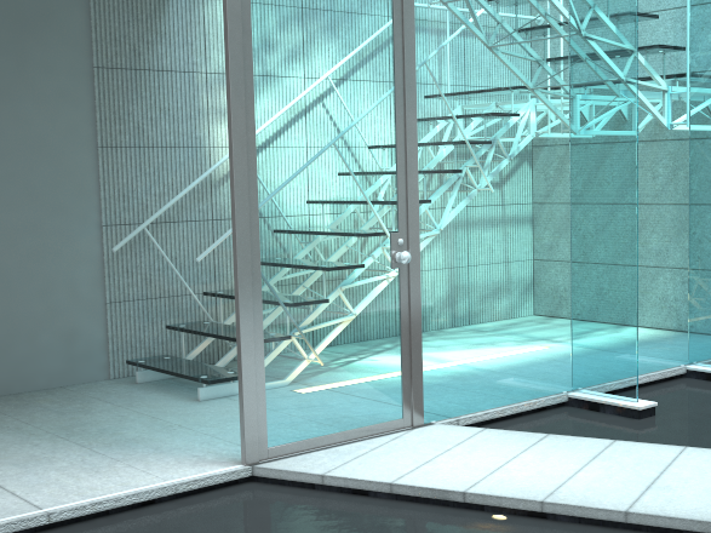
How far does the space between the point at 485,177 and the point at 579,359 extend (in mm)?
1022

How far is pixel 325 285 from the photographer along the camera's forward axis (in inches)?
161

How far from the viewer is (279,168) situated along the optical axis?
3939 mm

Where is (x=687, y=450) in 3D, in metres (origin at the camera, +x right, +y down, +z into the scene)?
(1.22, 0.68, 3.89)

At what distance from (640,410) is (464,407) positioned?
779mm

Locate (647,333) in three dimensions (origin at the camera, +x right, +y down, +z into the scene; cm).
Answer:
(148, 34, 535)

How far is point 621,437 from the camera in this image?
4340mm

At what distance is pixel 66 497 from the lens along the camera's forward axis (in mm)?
3602

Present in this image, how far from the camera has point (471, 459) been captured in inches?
152

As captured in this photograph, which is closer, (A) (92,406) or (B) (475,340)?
(B) (475,340)

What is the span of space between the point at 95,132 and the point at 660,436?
3198 millimetres

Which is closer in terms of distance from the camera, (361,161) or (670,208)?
(361,161)

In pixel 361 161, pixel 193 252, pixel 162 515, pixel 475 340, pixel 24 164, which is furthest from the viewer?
pixel 193 252

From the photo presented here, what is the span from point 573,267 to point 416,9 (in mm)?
1441

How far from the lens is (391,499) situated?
11.9ft

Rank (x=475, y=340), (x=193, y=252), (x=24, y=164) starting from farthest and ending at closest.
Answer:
(x=193, y=252) → (x=24, y=164) → (x=475, y=340)

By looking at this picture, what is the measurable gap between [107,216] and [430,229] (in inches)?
79.9

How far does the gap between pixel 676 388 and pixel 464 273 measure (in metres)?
1.48

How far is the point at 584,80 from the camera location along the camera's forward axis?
482 centimetres

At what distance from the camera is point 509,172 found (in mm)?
4676

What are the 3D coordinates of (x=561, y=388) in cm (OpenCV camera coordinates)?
(96, 57, 496)

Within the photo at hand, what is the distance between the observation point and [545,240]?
15.9ft

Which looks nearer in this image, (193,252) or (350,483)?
(350,483)
